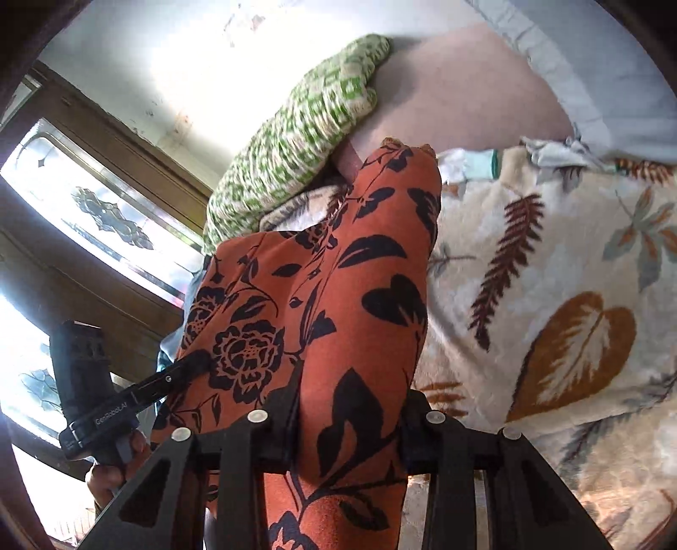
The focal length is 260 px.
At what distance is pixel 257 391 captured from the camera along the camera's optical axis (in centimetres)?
14.0

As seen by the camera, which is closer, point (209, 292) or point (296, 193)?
point (209, 292)

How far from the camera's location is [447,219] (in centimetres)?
35.9

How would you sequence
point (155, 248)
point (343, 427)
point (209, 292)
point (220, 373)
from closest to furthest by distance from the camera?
1. point (343, 427)
2. point (220, 373)
3. point (209, 292)
4. point (155, 248)

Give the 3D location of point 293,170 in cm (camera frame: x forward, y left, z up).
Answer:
(50.8, 10.8, 27.4)

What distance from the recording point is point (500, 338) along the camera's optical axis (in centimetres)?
24.2

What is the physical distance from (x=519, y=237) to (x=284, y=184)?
480mm

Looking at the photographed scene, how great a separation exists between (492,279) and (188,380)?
328mm

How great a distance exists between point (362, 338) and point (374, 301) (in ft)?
0.042

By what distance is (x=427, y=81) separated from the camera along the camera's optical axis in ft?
1.093

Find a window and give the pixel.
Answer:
[106, 220]

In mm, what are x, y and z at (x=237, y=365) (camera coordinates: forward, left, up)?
(158, 70, -45)

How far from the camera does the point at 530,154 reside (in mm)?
284

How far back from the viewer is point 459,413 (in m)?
0.230

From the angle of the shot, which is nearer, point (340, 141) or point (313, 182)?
point (340, 141)

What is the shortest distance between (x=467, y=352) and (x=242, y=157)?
0.676 metres

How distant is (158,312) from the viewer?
0.968m

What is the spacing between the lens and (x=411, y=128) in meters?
0.403
